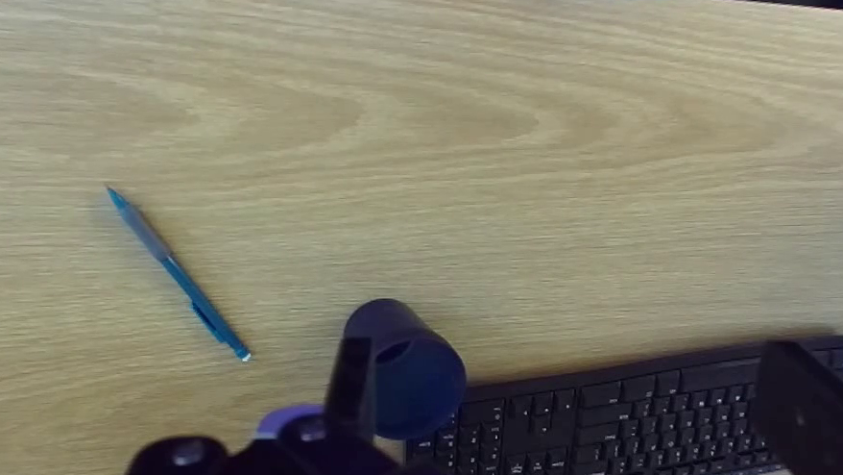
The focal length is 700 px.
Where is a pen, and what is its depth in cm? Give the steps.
Position in the image: (205, 311)
Edges: (109, 187), (244, 360)
Size in the image = sqrt((244 - 109)^2 + (360 - 187)^2) = 219 px
Physical size ≈ 14.3 cm
Distance from the camera = focal length * physical size / size in the image = 700 * 14.3 / 219 = 45.7 cm
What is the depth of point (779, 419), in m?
0.152
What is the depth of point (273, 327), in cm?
48.9
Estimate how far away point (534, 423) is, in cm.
55.8
